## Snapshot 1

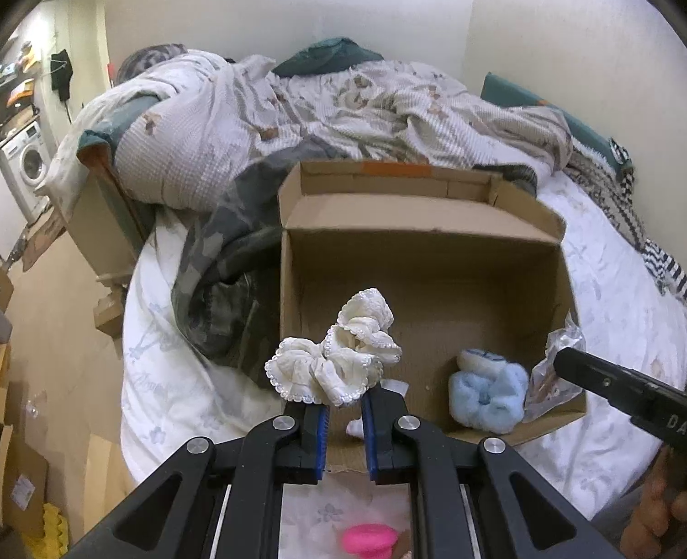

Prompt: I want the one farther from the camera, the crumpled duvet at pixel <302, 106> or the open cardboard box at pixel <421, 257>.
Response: The crumpled duvet

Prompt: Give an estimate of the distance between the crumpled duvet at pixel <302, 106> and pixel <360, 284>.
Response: Roughly 66.7 cm

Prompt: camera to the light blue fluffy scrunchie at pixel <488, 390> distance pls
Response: Roughly 24.0 cm

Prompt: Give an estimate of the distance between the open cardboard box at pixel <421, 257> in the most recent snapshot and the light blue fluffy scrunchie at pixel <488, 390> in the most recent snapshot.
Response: Roughly 15.1 cm

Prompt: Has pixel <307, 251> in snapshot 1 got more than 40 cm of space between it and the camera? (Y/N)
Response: N

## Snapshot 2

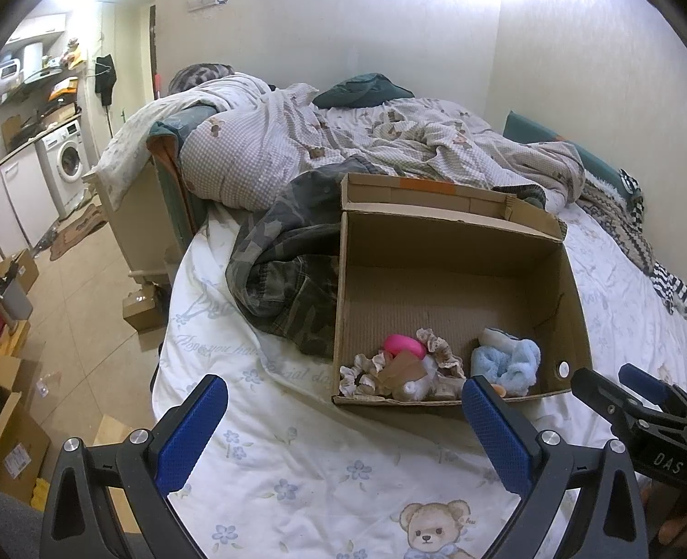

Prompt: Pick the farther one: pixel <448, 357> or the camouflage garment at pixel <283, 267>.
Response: The camouflage garment at pixel <283, 267>

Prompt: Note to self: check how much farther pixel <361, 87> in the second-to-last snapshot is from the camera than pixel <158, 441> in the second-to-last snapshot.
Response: Roughly 59.3 cm

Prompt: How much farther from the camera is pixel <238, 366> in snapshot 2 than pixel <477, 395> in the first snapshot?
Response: 5.4 cm

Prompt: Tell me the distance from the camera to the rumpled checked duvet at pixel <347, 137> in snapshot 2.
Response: Roughly 82.8 cm

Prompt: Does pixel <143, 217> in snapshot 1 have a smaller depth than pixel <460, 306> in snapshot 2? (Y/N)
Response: N

